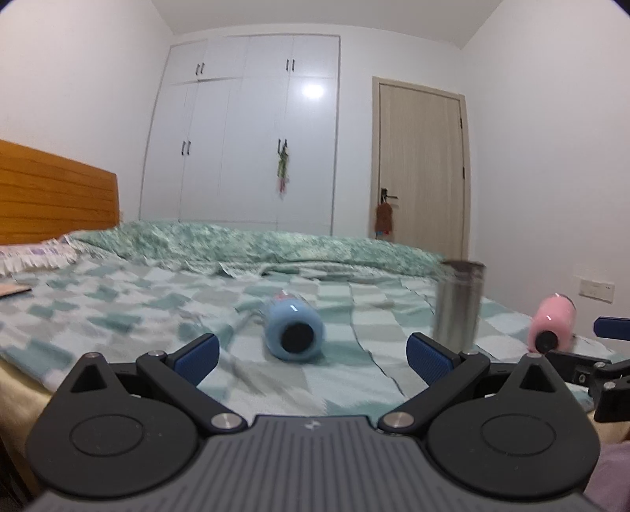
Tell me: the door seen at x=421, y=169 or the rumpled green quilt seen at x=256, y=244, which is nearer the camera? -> The rumpled green quilt is the nearer one.
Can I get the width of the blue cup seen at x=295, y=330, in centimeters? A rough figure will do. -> roughly 8 cm
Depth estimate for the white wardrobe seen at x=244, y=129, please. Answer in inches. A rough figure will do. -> The white wardrobe seen at x=244, y=129 sits about 90 in away.
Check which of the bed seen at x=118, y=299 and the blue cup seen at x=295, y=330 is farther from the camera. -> The bed, it's more distant.
